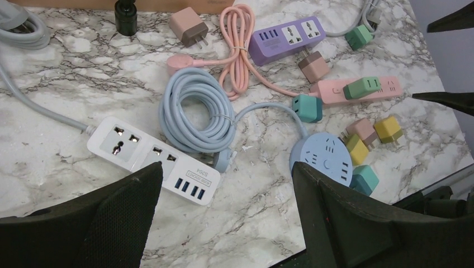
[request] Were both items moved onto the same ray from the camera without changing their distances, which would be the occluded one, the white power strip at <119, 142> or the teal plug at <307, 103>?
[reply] the teal plug
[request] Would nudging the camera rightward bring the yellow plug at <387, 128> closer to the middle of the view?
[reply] yes
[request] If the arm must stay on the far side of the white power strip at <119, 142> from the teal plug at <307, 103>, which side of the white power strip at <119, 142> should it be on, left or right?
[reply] left
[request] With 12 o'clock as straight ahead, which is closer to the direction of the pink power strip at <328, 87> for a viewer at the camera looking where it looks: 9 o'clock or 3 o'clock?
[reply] 3 o'clock
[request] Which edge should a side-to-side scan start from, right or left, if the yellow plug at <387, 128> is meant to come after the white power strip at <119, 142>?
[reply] left
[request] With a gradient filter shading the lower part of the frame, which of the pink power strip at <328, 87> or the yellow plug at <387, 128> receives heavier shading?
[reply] the yellow plug
